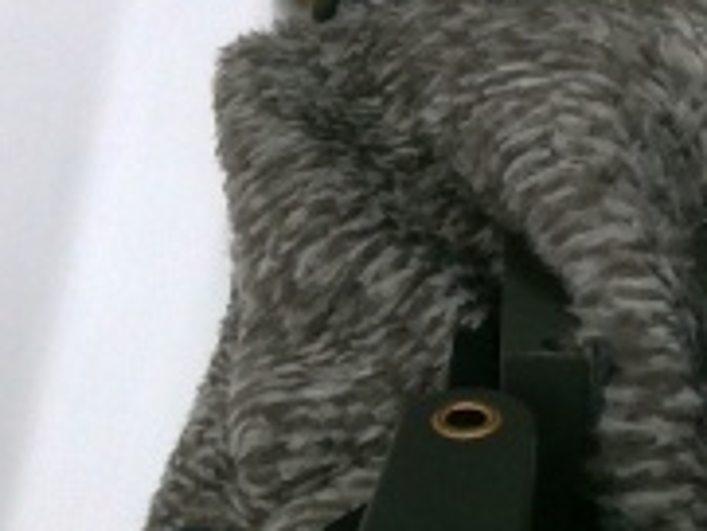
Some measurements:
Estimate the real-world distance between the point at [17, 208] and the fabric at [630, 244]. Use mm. 162
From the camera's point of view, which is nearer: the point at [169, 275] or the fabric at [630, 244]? fabric at [630, 244]
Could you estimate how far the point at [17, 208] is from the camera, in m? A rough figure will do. 0.21
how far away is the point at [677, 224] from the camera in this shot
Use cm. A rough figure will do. 8
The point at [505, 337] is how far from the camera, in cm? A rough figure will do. 8
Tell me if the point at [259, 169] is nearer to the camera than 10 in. Yes
